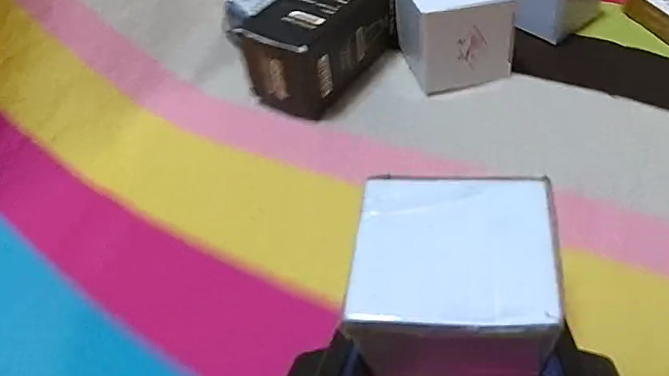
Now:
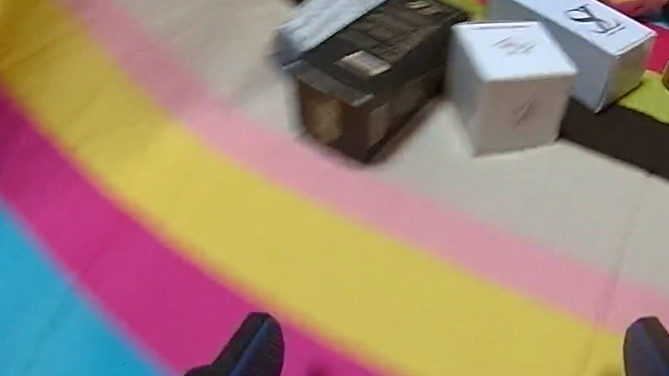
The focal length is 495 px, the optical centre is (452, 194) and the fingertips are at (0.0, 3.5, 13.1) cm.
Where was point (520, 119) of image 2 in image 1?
[465, 53]
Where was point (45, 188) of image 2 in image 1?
[25, 186]
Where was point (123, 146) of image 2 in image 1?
[95, 136]
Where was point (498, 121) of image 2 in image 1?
[443, 57]
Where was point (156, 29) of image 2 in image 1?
[118, 25]
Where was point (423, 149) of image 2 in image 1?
[377, 98]
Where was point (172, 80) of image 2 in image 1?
[136, 69]
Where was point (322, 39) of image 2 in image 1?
[268, 3]
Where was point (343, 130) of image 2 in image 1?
[292, 85]
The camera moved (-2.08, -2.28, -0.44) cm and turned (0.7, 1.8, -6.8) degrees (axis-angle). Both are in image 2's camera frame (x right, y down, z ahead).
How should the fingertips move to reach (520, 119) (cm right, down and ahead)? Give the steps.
Match in image 1: (465, 53)
Lens distortion: small
Without the rotation = (465, 53) rotated by (-0.7, -1.8, 6.8) degrees = (466, 61)
Parallax in y = 61 - 119 = -58 px
Pixels from centre = 61 - 194 = -133 px
Depth = (focal length * move down - pixels from centre * move ahead) / parallax = (495 * (-2.28) - (-133) * (-0.44)) / (-58) = (-1128.6 - 58.52) / (-58) = -1187.12 / (-58) = 20.5 cm
Right of the camera = (x - centre x) * depth / focal length = (520 - 452) * 20.5 / 495 = 2.8 cm
Down from the camera = (y - centre y) * depth / focal length = (119 - 194) * 20.5 / 495 = -3.1 cm
From the fingertips = (right, down, depth) - fingertips = (2.8, -3.1, 20.5) - (0.0, 3.5, 13.1) = (2.8, -6.6, 7.4) cm
If I closed now, would that point be between the fingertips? no
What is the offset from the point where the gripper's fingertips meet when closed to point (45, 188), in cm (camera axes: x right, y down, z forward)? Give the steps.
Match in image 1: (25, 186)
Lens distortion: too large to triangulate
Depth by eye ~ 16.5 cm
Right of the camera ~ -18.2 cm
Down from the camera ~ -0.3 cm
From the fingertips = (right, down, depth) - fingertips = (-18.2, -0.3, 16.5) - (0.0, 3.5, 13.1) = (-18.2, -3.8, 3.4) cm
If I closed now, would that point be between the fingertips? no
